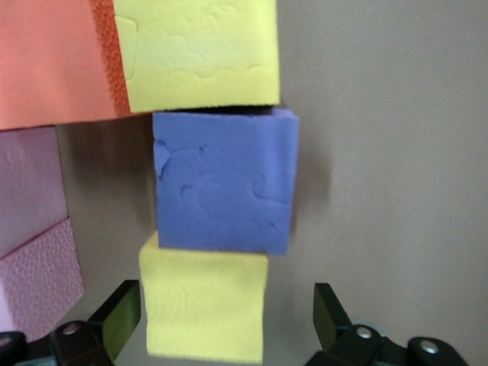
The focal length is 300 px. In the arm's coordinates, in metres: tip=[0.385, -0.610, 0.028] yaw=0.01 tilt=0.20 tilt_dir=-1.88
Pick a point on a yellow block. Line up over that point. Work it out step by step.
Yellow block: at (195, 53)
Spot straight below the gripper: (227, 297)
Error right in the image ≈ -0.006 m
Error up in the image ≈ 0.122 m
Image right, in the arm's axes = (cos(yaw), sin(yaw)) = (cos(0.01), sin(0.01)) = (1.000, 0.010)
Image up, in the arm's axes = (-sin(yaw), cos(yaw)) = (-0.010, 1.000)
Move = error right * image right + error up * image up = -0.006 * (1.000, 0.010) + 0.122 * (-0.010, 1.000) = (-0.007, 0.122) m
Target = tip + move = (0.385, -0.610) + (-0.007, 0.122) = (0.378, -0.488) m
Distance to move = sqrt((-0.007)^2 + 0.122^2) = 0.122 m
Lined up to begin with (within 0.02 m)? 0.122 >= 0.02, so no
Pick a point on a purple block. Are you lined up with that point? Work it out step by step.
Purple block: at (226, 163)
Spot straight below the gripper: (227, 297)
Error right in the image ≈ 0.005 m
Error up in the image ≈ 0.080 m
Image right, in the arm's axes = (cos(yaw), sin(yaw)) = (cos(0.01), sin(0.01)) = (1.000, 0.010)
Image up, in the arm's axes = (-sin(yaw), cos(yaw)) = (-0.010, 1.000)
Move = error right * image right + error up * image up = 0.005 * (1.000, 0.010) + 0.080 * (-0.010, 1.000) = (0.004, 0.080) m
Target = tip + move = (0.385, -0.610) + (0.004, 0.080) = (0.389, -0.530) m
Distance to move = sqrt(0.004^2 + 0.080^2) = 0.080 m
Lined up (within 0.02 m)? 0.080 >= 0.02, so no
